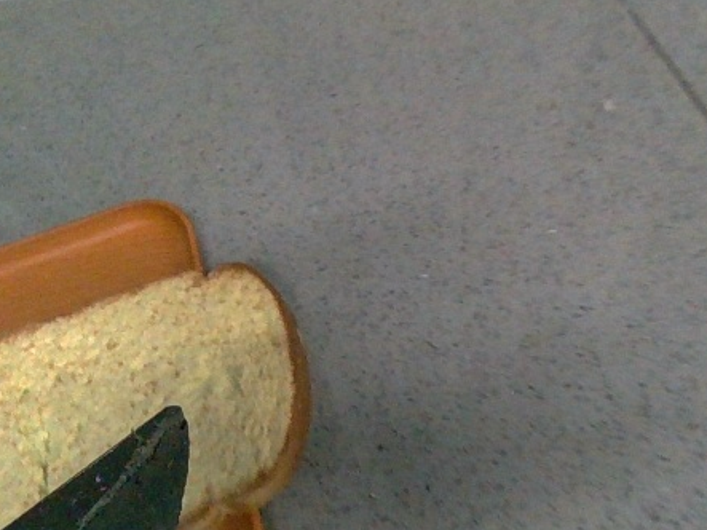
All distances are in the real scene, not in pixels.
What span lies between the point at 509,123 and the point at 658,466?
0.20m

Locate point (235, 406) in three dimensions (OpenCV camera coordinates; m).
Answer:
(-0.045, 0.055, 0.248)

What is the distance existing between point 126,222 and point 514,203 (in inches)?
8.03

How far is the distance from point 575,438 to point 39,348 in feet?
0.77

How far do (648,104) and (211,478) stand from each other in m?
0.29

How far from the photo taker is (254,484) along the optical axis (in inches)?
9.04

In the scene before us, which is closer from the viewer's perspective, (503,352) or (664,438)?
(664,438)

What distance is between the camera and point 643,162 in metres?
0.32

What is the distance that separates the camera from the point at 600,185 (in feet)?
1.04

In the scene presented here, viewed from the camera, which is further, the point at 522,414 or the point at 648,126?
the point at 648,126

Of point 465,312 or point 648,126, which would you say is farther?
point 648,126

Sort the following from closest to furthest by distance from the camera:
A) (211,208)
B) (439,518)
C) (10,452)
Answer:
(439,518), (10,452), (211,208)

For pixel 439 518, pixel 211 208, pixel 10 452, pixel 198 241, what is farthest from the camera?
pixel 211 208

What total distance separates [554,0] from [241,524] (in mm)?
356

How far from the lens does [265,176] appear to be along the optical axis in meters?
0.36

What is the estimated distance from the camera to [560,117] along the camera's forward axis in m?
0.35

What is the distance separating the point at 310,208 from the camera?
0.34 m

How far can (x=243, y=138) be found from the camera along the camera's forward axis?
1.235 ft

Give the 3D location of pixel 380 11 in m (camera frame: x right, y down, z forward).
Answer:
(0.018, -0.166, 0.421)

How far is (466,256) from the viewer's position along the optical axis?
0.31m

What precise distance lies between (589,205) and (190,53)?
10.81 inches

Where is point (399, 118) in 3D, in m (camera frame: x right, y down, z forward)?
(0.027, -0.083, 0.365)

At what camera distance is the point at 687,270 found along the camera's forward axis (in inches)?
11.15
